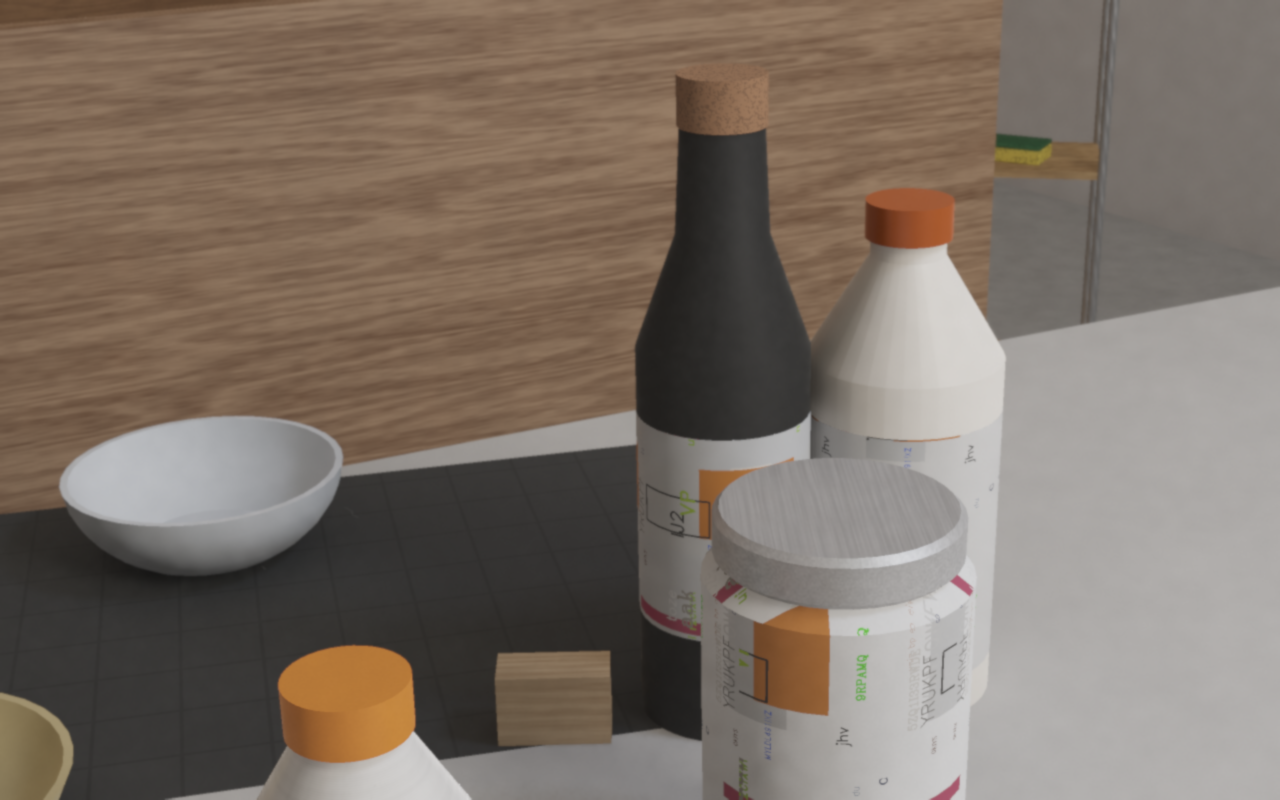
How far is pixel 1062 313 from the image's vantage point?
3.721 metres

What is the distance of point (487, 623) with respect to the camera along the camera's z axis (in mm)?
738

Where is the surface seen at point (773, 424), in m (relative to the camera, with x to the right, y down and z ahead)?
(0.044, 0.008, 0.613)

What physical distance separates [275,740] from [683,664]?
14.8 cm

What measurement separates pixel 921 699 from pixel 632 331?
86.4 centimetres

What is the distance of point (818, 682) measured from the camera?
0.491m

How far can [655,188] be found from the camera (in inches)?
51.90

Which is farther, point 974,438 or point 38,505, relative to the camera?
point 38,505

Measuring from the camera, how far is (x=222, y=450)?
847 mm

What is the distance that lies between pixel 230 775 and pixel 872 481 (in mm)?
258

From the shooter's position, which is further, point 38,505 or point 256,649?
point 38,505

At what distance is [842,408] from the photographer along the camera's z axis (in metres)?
0.629

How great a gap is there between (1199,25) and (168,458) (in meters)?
3.633

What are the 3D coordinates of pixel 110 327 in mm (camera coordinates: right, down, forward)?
(-337, -46, 1181)

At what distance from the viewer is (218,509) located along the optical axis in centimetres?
83.6

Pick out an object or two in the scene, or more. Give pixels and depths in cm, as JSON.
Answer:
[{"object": "bottle", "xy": [710, 370], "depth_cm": 60.3}, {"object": "jar", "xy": [836, 635], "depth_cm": 48.5}]

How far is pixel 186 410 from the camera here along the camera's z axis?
1221 mm
